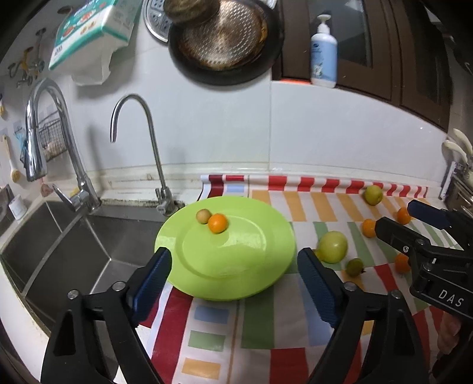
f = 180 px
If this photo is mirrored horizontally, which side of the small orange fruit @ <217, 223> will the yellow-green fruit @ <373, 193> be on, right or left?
left
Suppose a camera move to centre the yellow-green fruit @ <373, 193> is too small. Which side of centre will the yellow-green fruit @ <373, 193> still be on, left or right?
right
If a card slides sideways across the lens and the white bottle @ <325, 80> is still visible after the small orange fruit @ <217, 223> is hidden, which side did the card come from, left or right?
left
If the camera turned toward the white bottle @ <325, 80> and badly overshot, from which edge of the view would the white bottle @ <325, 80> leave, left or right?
left
